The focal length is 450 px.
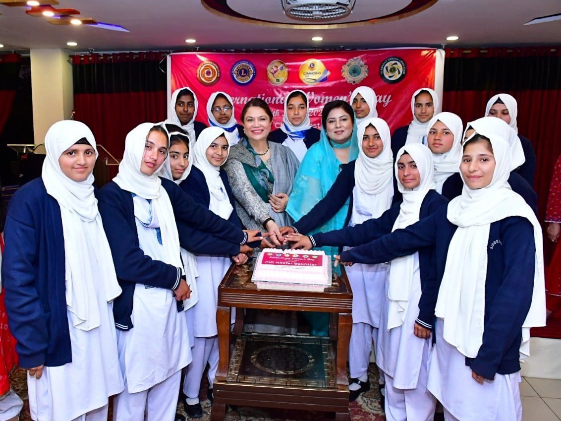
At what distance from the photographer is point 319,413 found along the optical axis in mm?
2477

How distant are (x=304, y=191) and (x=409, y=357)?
117cm

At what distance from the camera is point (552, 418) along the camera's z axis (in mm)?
2503

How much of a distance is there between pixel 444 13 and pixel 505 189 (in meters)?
3.22

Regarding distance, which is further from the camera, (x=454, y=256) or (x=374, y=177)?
(x=374, y=177)

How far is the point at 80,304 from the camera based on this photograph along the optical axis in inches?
67.1

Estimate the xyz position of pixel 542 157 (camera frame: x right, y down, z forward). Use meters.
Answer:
(3.47, -0.70, 5.98)

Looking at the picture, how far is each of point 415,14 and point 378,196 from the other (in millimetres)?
2500

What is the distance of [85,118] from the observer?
654cm

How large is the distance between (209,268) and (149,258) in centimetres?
58

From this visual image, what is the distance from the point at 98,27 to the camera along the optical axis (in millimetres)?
5053

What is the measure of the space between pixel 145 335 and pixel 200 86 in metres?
4.19

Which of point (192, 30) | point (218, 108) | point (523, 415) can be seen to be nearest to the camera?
point (523, 415)

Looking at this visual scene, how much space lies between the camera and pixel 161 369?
202 centimetres

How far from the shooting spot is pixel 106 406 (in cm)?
192

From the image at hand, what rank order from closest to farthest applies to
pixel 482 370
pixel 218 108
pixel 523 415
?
pixel 482 370 < pixel 523 415 < pixel 218 108

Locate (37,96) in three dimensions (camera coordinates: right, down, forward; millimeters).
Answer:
(-3458, -1614, 6422)

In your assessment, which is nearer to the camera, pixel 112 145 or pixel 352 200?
pixel 352 200

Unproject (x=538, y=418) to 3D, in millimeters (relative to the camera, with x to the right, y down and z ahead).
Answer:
(1429, 1151, 2500)

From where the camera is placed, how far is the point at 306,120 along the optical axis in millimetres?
3459

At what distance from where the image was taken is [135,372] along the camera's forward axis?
6.42 feet

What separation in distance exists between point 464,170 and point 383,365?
3.81 ft

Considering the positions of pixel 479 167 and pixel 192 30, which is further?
pixel 192 30
